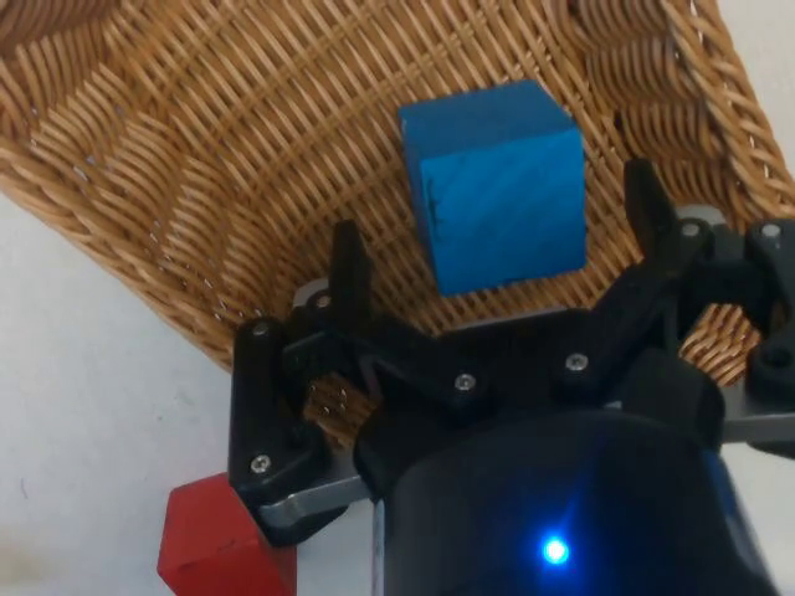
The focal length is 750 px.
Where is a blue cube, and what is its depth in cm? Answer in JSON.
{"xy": [498, 186], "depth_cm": 22.8}
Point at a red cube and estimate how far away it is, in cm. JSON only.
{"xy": [218, 546], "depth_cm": 34.6}
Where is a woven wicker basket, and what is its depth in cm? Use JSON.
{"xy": [186, 162], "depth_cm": 26.4}
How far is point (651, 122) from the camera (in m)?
0.27
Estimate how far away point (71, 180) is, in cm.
22.4
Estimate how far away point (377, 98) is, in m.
0.27
